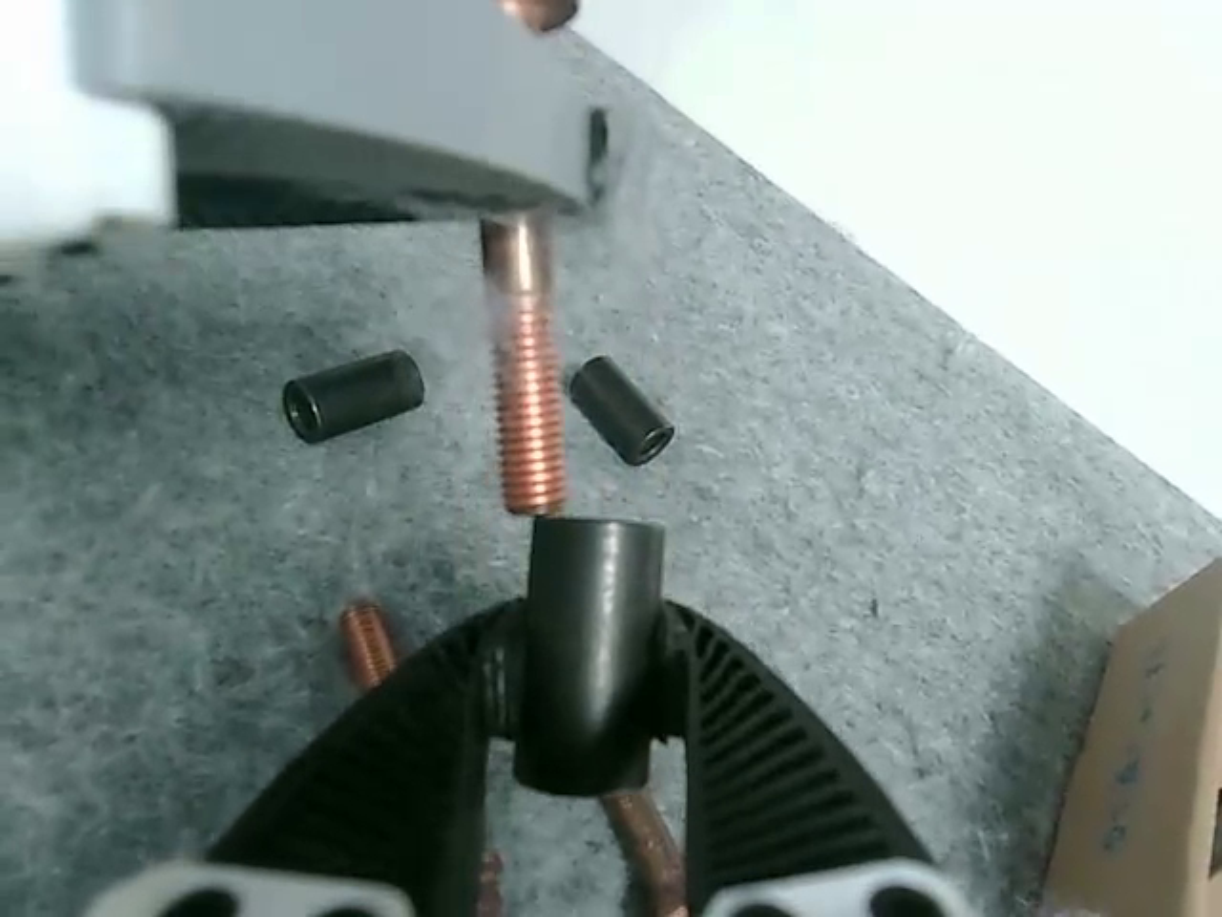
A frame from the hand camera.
the black sleeve located at (587, 642) aperture needed:
0.7in
approx. length of the black sleeve located at (587, 642):
1.4in
